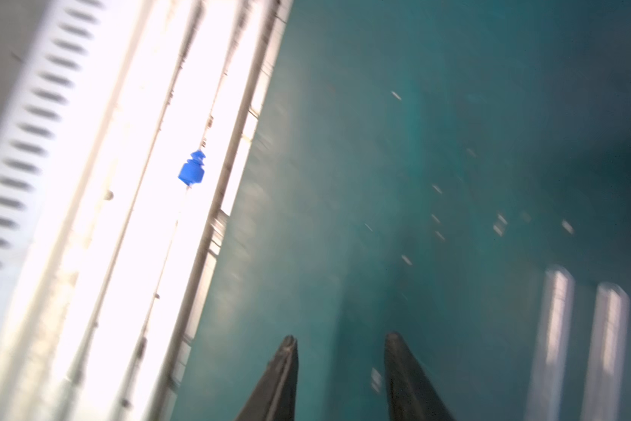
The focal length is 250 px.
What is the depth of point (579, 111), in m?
0.22
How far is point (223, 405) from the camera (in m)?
0.16
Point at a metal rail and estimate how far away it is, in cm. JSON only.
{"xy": [129, 231], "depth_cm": 16.2}
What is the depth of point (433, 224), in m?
0.19
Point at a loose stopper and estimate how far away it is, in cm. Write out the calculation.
Pixel: (192, 169)
Endpoints: (186, 184), (203, 152)
Size in pixels = √((203 − 186)² + (184 − 152)²) = 36 px
Physical size ≈ 2.3 cm
Distance from the camera = focal length × physical size ÷ size in pixels = 250 × 2.3 ÷ 36 = 16.0 cm
